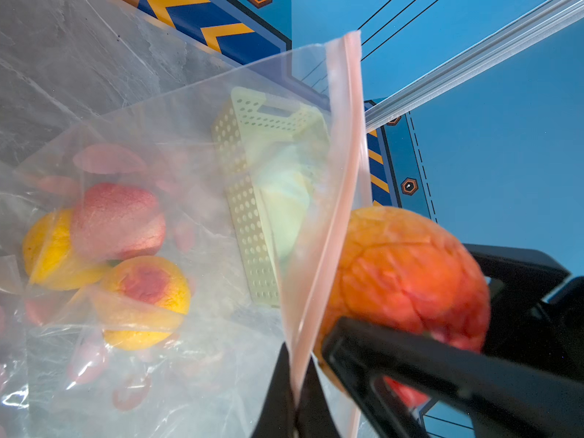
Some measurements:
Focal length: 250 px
### Compared with the surface at (506, 63), is the surface at (304, 345) closer to the camera?
yes

### How far is the surface at (25, 349) from where the picture was taken in metres? Leave out the unit.
0.217

### Seen from the camera, which is farther off, the surface at (431, 130) or the surface at (20, 279)?
surface at (431, 130)

### how far away is the surface at (225, 414) from the surface at (431, 130)
Use metres. Leave out the unit.
0.708

### Work out how far the surface at (220, 270) is from the camera's viewpoint. Use metres. Leave out the unit.
0.351

### What is the distance between the camera and the surface at (225, 414) in metres? Leave out the unit.
0.314

